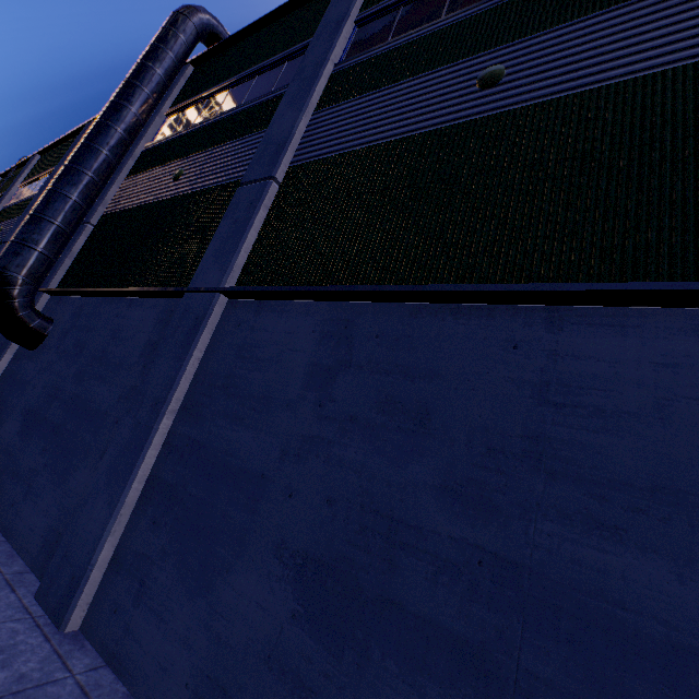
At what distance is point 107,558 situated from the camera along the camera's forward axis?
472cm

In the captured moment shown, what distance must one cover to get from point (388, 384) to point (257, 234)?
412 cm

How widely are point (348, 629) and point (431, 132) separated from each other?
6253 millimetres

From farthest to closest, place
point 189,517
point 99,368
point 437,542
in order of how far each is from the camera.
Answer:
point 99,368
point 189,517
point 437,542

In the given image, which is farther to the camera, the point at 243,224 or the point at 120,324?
the point at 120,324

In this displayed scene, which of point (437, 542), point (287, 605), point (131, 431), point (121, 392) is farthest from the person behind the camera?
point (121, 392)

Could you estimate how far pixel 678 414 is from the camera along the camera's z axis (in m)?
2.62

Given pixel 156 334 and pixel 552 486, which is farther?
pixel 156 334

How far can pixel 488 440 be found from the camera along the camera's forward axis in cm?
315

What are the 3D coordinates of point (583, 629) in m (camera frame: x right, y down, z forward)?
(1.60, 1.91, 2.39)

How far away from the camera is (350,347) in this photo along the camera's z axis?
432 cm

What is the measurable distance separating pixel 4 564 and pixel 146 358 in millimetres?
3679

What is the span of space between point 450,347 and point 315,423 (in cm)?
176

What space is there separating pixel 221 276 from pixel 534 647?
19.6ft

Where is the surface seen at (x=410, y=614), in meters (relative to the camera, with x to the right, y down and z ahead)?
(0.50, 2.19, 2.89)

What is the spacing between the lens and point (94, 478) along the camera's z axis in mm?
5305

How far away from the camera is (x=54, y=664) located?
12.6 feet

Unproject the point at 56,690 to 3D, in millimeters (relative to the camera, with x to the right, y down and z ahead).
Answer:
(-2969, 3456, 3539)

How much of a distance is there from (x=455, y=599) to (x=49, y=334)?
431 inches

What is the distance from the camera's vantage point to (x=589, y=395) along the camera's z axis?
2.93m

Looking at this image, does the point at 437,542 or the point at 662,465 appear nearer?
the point at 662,465

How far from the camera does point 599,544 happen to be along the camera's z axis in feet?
8.29

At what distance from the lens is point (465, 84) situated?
536cm
